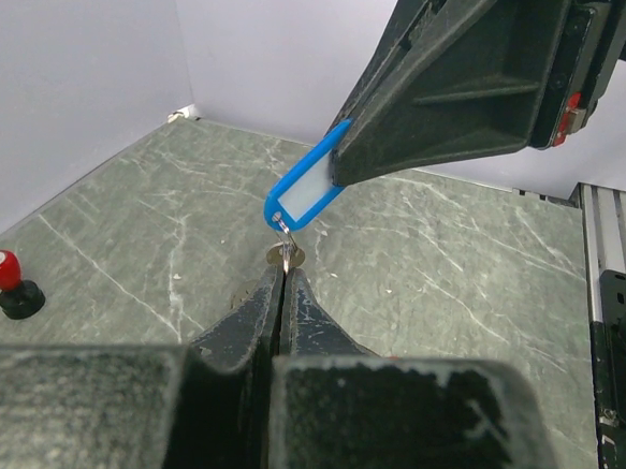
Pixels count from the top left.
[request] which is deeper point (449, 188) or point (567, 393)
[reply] point (449, 188)
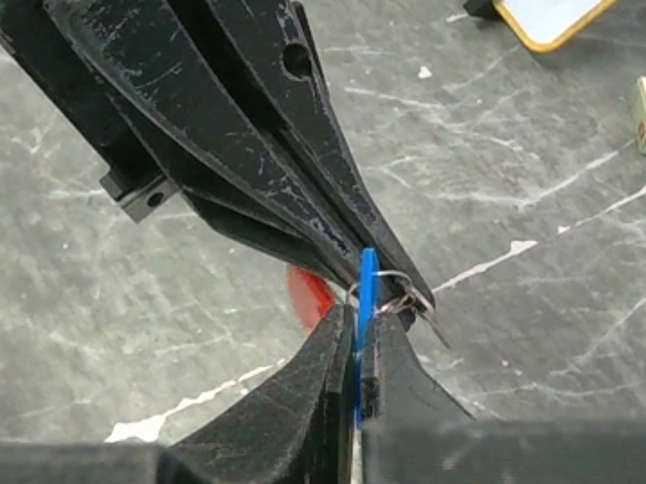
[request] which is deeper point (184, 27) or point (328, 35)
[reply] point (328, 35)
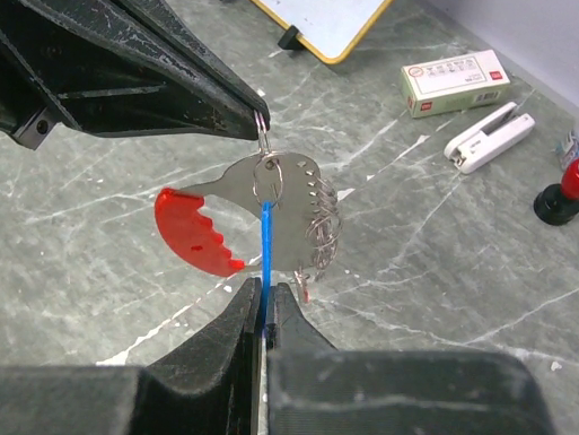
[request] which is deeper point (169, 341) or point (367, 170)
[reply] point (367, 170)
